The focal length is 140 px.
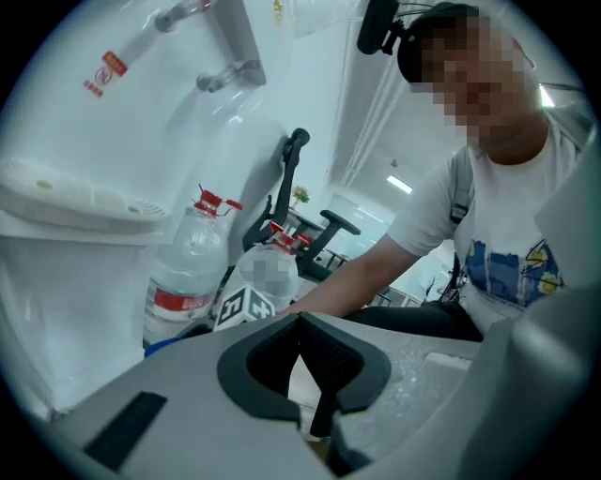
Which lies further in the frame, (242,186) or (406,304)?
(406,304)

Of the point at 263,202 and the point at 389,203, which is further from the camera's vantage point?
the point at 389,203

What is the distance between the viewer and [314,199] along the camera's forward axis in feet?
9.974

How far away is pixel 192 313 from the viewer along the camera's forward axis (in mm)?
326

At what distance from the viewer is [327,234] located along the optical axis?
2.291 feet

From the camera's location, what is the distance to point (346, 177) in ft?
12.674

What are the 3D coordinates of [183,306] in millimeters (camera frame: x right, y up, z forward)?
(-310, -173, 295)

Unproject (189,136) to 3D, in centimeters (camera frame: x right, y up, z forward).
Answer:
(-16.4, 15.5, 14.9)

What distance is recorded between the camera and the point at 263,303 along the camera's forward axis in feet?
0.641

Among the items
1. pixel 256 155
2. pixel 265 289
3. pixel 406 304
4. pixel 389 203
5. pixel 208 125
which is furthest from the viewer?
pixel 389 203

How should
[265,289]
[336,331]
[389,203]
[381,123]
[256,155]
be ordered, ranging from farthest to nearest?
1. [389,203]
2. [381,123]
3. [256,155]
4. [265,289]
5. [336,331]

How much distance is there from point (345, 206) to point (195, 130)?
175.52 inches

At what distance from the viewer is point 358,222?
4.130 meters

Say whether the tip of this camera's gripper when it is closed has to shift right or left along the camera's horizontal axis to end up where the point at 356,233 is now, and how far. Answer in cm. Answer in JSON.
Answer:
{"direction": "right", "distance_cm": 28.8}

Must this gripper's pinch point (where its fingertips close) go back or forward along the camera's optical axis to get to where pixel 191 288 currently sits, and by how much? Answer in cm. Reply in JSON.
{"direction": "forward", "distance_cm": 19.2}

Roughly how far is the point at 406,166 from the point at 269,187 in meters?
3.512

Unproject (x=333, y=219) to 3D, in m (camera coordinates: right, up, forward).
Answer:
(0.164, 0.105, 0.681)

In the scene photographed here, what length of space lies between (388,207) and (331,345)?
5067mm

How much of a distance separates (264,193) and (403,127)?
3.235 metres

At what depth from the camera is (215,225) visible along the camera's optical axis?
35.0cm

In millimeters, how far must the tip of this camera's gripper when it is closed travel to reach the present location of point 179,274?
339

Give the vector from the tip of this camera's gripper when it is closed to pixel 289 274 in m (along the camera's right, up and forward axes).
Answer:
(-0.046, -0.064, 0.384)

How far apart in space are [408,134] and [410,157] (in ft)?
1.813

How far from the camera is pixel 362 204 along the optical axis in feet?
13.592

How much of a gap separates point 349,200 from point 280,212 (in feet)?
13.334

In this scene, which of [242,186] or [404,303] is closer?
[242,186]

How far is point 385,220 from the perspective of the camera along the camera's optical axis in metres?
3.985
